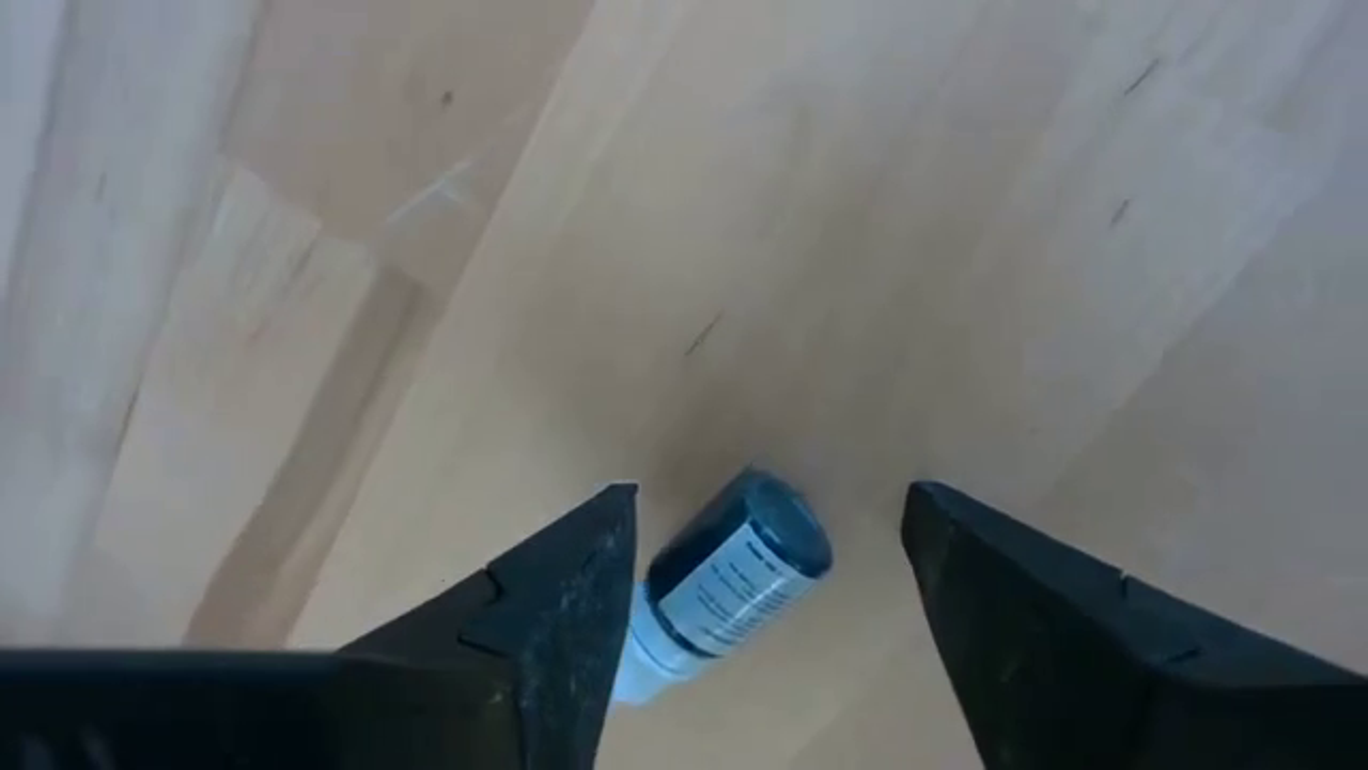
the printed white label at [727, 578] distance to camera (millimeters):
98
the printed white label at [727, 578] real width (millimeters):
13
